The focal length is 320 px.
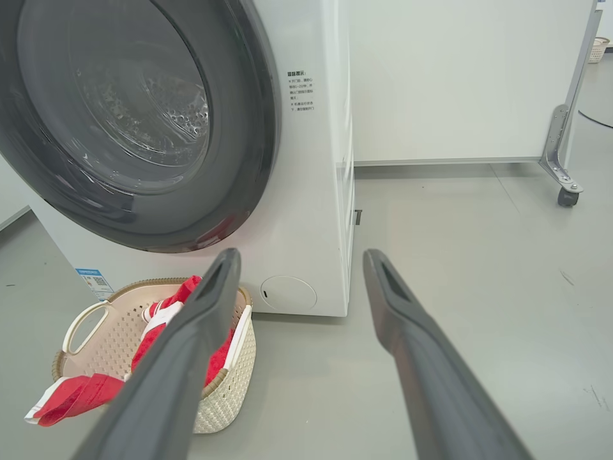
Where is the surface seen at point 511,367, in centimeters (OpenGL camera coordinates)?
(34.9, -23.3, -53.0)

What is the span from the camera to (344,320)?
64.7 centimetres

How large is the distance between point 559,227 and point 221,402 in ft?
2.958

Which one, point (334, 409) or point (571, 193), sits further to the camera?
point (571, 193)

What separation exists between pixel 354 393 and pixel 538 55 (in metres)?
0.920

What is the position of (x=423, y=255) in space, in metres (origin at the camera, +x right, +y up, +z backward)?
(0.286, -0.062, -0.790)

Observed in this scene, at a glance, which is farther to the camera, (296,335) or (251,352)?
(296,335)

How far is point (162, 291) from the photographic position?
58.3 centimetres

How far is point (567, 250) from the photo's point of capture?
2.458ft

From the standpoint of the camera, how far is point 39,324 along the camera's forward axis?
70.7 centimetres

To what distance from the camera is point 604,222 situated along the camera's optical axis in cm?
82.2

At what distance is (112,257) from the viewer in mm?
599

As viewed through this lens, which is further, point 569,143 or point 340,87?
point 569,143

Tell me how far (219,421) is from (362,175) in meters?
0.944

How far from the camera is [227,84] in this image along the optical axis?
0.353 m

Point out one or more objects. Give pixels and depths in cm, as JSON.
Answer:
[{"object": "washing machine", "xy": [308, 211], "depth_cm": 47.8}, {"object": "cream basket", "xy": [225, 390], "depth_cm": 42.2}, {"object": "red clothes", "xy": [79, 393], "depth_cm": 36.1}]

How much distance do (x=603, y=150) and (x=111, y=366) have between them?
63.75 inches

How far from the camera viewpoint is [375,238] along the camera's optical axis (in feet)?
2.842
